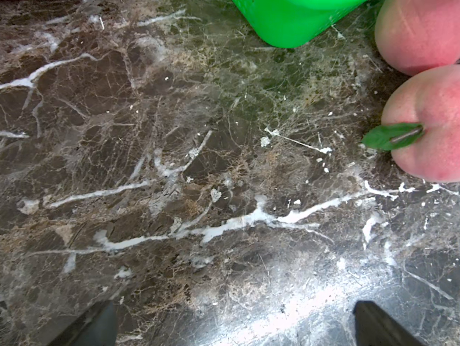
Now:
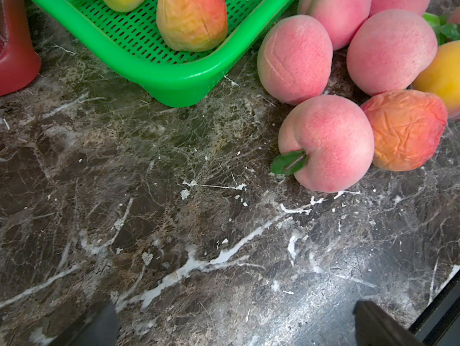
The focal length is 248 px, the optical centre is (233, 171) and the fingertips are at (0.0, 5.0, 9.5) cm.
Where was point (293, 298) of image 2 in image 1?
[357, 282]
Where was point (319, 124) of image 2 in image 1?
[459, 94]
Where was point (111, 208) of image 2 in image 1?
[189, 135]
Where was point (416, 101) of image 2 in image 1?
out of view
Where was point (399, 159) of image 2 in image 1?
out of view
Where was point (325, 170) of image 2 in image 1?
[446, 151]
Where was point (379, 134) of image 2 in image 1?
out of view
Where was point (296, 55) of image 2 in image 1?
[443, 8]
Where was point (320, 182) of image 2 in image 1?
[433, 165]
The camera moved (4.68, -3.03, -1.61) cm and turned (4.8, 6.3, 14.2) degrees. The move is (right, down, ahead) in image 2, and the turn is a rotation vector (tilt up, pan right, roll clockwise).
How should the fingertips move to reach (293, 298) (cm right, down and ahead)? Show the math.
In image 1: (357, 282)
Lens distortion: small
Without the rotation = (357, 282) rotated by (-4.8, -6.3, -14.2) degrees = (353, 270)
Shift in x = 353 − 293 = 60 px
Pixels from centre = 353 − 233 = 120 px
Depth = (focal length × move right − pixels from centre × move ahead) / shift = (248 × 4.68 − 120 × (-1.61)) / 60 = (1160.64 − (-193.2)) / 60 = 1353.84 / 60 = 22.6 cm
Right of the camera ≈ 5.4 cm
Down from the camera ≈ 10.8 cm
From the fingertips = (right, down, depth) − fingertips = (5.4, 10.8, 22.6) − (0.0, 5.0, 9.5) = (5.4, 5.8, 13.1) cm
Would the fingertips close on that exact spot? no
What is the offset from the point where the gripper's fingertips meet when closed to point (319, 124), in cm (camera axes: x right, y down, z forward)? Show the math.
In image 1: (459, 94)
Lens distortion: small
Without the rotation = (459, 94) rotated by (-4.8, -6.3, -14.2) degrees = (389, 77)
Shift in x = 389 − 319 = 70 px
Pixels from centre = 389 − 233 = 156 px
Depth = (focal length × move right − pixels from centre × move ahead) / shift = (248 × 4.68 − 156 × (-1.61)) / 70 = (1160.64 − (-251.16)) / 70 = 1411.8 / 70 = 20.2 cm
Right of the camera ≈ 6.9 cm
Down from the camera ≈ -3.5 cm
From the fingertips = (right, down, depth) − fingertips = (6.9, -3.5, 20.2) − (0.0, 5.0, 9.5) = (6.9, -8.5, 10.7) cm
Would the fingertips close on that exact spot? no
